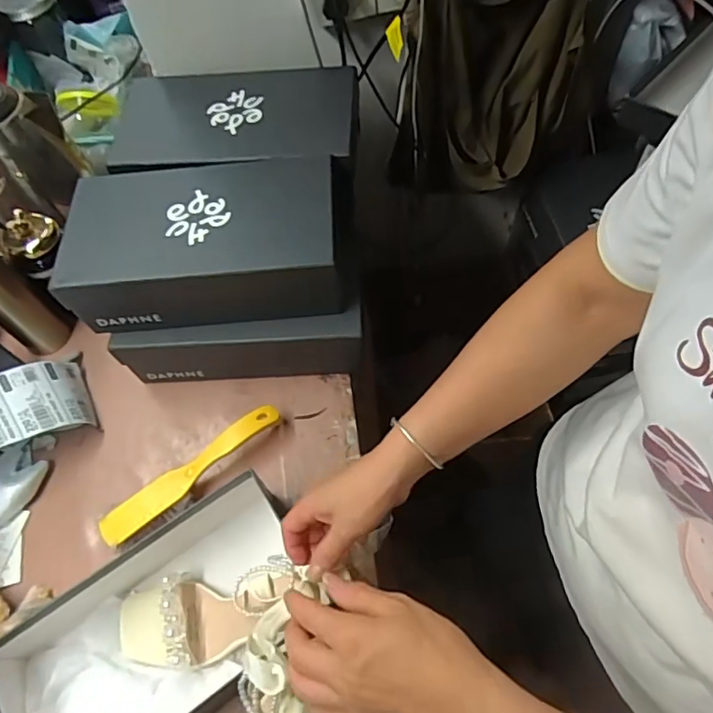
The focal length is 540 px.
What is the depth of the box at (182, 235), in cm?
62.4
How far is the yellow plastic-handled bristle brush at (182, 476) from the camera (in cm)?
62.6
